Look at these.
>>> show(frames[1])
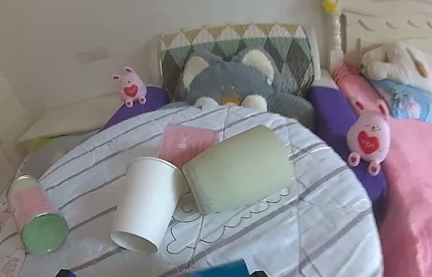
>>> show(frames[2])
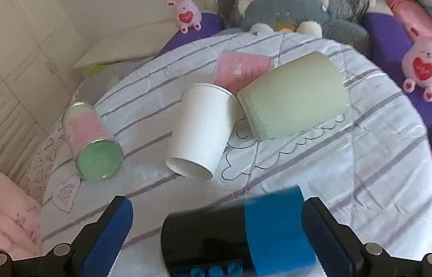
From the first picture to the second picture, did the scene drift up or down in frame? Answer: Up
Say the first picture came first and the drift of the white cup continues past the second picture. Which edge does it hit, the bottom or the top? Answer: The top
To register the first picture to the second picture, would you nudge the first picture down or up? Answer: Up
